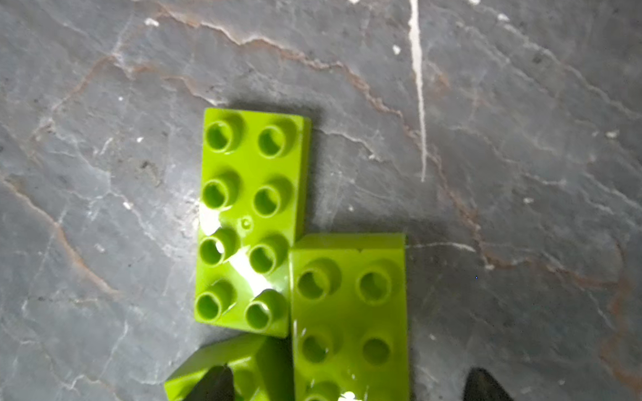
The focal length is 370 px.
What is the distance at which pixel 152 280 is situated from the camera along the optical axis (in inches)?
5.45

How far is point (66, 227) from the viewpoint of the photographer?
0.145 metres

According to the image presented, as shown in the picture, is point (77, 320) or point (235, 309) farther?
point (77, 320)

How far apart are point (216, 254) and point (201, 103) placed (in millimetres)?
47

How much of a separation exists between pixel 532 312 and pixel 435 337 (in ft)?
0.097

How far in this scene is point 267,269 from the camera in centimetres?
11.2

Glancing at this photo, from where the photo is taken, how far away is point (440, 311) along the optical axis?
0.114 meters

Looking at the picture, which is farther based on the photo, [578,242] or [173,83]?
[173,83]

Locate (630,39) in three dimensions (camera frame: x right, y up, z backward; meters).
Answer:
(0.084, 0.041, -0.091)

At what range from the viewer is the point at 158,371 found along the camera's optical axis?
0.143 metres

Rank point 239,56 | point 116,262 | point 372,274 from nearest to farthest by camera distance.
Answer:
point 372,274
point 239,56
point 116,262

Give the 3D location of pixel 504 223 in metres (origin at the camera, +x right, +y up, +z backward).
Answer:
(0.054, -0.006, -0.106)

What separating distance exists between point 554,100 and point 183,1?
11.8 cm

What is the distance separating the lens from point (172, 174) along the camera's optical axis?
13.1 centimetres

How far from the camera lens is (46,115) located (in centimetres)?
14.1

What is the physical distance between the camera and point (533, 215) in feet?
0.339

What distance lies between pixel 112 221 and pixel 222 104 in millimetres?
57

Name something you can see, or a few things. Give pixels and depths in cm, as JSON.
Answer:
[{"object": "loose green legos", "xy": [351, 358], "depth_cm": 10.2}]
